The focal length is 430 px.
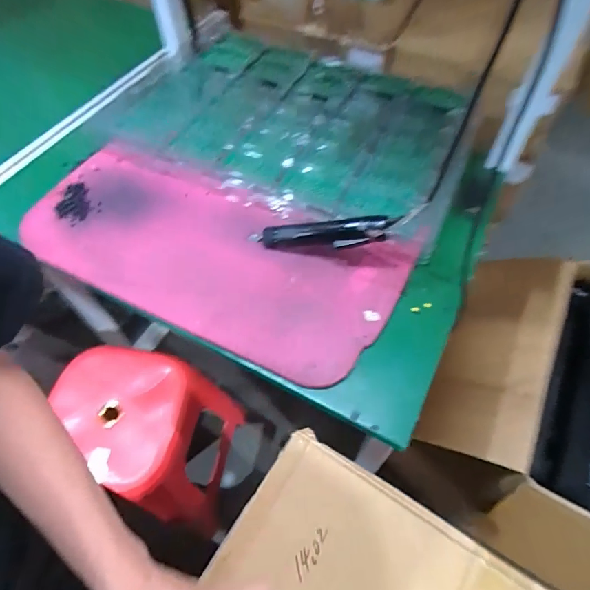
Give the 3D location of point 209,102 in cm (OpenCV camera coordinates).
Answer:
(-17.5, -39.8, 86.6)

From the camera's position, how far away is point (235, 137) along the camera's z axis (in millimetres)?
781

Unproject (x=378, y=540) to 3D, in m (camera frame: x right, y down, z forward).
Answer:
(0.092, 0.268, 0.478)

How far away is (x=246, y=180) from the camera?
731 mm

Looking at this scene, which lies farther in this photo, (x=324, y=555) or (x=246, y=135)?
(x=246, y=135)

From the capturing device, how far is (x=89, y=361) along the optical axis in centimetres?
92.8

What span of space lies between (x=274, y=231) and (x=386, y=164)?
0.251 metres

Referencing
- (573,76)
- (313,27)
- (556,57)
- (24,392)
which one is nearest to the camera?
(24,392)

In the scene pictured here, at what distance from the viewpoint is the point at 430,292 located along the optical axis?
63.6 centimetres

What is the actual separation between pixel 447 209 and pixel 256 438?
3.032ft

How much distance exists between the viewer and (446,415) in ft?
2.737

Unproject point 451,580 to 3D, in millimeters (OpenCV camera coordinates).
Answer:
(164, 297, 453)

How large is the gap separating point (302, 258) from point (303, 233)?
0.041 meters

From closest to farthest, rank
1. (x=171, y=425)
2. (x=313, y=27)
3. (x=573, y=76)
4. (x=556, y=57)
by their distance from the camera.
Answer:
1. (x=556, y=57)
2. (x=171, y=425)
3. (x=573, y=76)
4. (x=313, y=27)

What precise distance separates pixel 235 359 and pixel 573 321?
807 mm

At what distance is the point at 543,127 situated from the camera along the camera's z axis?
47.83 inches

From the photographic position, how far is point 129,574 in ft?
1.139

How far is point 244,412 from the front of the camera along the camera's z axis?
1.323 m

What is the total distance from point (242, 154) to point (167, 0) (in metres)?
0.472

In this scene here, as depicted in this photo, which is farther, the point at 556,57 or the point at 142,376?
the point at 142,376

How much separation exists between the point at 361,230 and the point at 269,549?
0.407 meters

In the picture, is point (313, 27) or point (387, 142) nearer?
point (387, 142)

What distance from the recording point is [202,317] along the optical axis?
0.620 metres
